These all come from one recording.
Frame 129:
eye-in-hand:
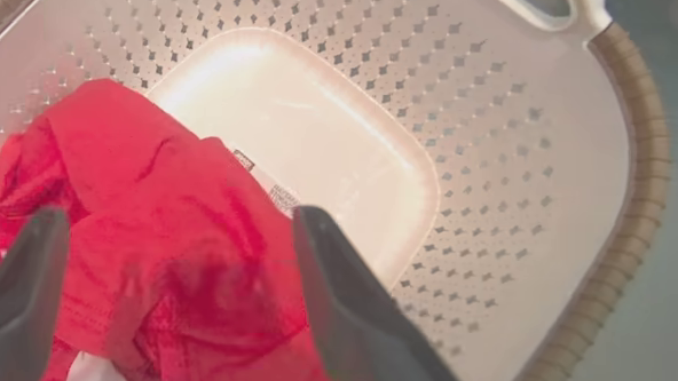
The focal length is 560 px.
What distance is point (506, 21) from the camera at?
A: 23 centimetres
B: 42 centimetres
A
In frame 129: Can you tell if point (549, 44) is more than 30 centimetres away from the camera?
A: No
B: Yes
A
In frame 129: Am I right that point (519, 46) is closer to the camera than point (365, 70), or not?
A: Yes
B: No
A
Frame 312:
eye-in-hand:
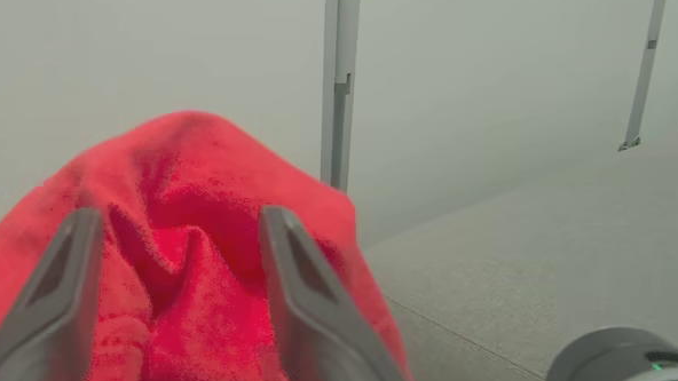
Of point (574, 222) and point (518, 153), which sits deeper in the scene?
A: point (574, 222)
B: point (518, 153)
B
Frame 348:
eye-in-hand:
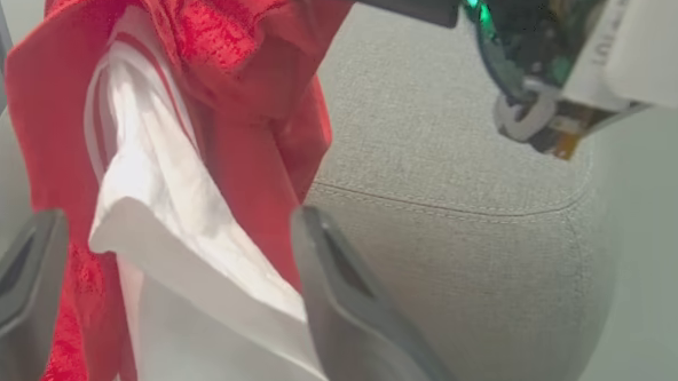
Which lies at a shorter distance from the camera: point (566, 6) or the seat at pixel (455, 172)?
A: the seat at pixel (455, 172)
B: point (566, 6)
B
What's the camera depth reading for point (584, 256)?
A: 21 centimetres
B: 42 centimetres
B
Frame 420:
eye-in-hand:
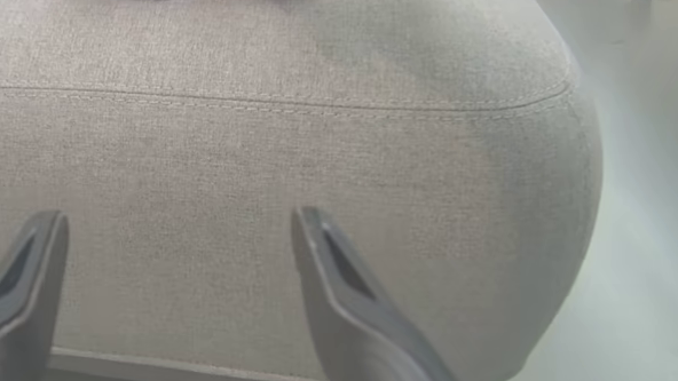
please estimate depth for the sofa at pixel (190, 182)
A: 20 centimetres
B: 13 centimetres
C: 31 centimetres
C
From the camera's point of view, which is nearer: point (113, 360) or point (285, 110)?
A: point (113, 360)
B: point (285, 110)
B
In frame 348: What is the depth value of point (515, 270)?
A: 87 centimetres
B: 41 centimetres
B
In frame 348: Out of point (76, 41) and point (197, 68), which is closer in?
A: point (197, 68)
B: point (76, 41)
B
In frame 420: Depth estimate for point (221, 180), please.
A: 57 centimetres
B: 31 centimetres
B
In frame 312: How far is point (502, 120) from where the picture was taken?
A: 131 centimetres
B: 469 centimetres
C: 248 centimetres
A
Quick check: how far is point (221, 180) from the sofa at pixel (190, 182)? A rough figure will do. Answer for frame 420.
2 centimetres
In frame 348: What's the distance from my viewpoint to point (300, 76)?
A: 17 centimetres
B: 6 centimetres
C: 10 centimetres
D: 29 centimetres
A
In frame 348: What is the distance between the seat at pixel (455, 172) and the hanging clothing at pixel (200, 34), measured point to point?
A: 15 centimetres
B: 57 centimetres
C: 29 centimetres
C
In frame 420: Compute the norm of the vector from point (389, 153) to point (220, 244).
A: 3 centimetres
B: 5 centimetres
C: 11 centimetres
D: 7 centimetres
C
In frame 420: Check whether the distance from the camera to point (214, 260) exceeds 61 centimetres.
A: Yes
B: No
B
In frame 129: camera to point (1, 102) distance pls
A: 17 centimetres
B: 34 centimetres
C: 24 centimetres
C
